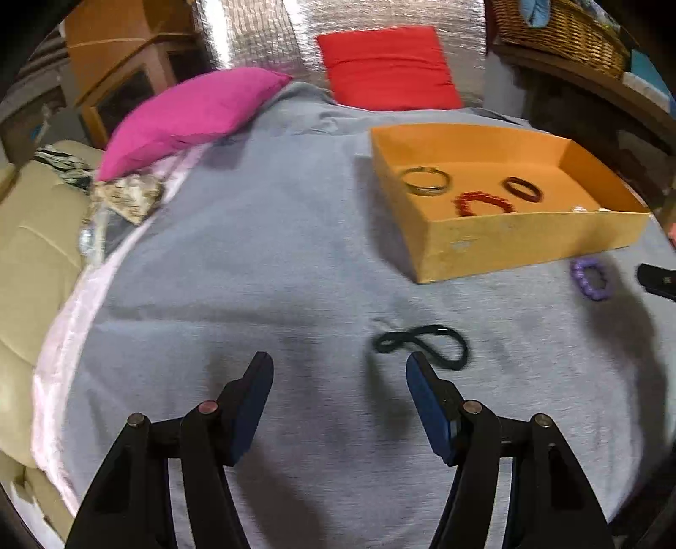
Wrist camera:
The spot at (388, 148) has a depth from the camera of 29 centimeters.
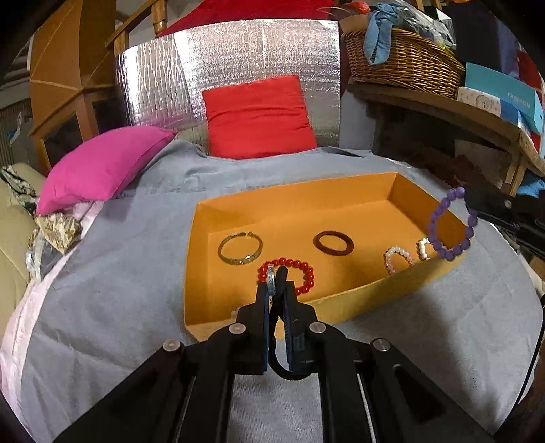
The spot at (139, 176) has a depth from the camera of 46 centimeters.
